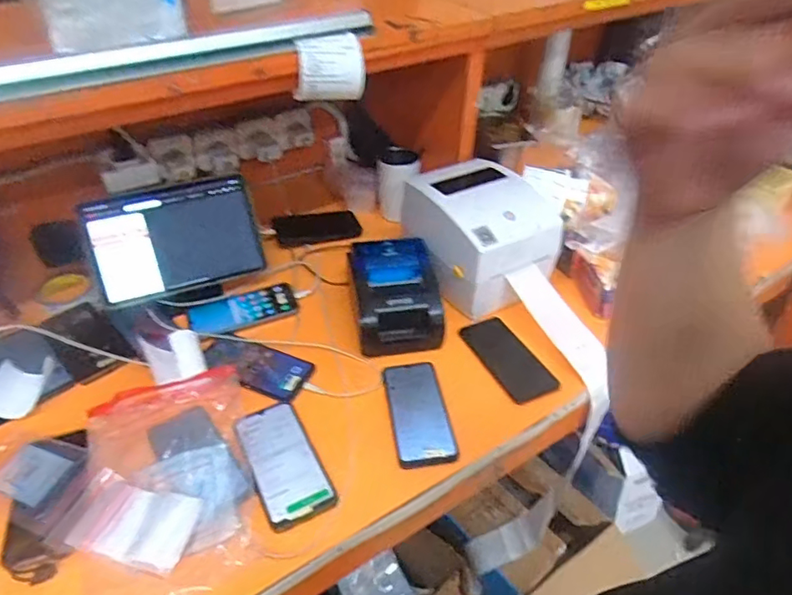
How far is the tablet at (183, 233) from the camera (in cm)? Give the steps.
Opposite edges: (89, 260), (255, 217)
True span across the view ≈ 26.5 cm
Apparent span = sqrt((255 - 89)^2 + (260 - 217)^2) = 171 px
Focal length ≈ 550 px
Distance from the camera = focal length * true span / apparent span = 550 * 26.5 / 171 = 85.2 cm
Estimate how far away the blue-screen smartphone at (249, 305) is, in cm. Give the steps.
Opposite edges: (189, 326), (294, 295)
True span across the view ≈ 17.3 cm
Apparent span = sqrt((294 - 189)^2 + (326 - 295)^2) = 109 px
Distance from the camera = focal length * true span / apparent span = 550 * 17.3 / 109 = 87.3 cm
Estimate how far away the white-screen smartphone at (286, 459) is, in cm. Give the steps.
Opposite edges: (262, 409), (307, 518)
True span across the view ≈ 14.1 cm
Apparent span = sqrt((307 - 262)^2 + (518 - 409)^2) = 118 px
Distance from the camera = focal length * true span / apparent span = 550 * 14.1 / 118 = 65.7 cm
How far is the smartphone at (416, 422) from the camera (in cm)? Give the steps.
Opposite edges: (411, 364), (430, 465)
True span across the view ≈ 13.4 cm
Apparent span = sqrt((430 - 411)^2 + (465 - 364)^2) = 103 px
Distance from the camera = focal length * true span / apparent span = 550 * 13.4 / 103 = 71.6 cm
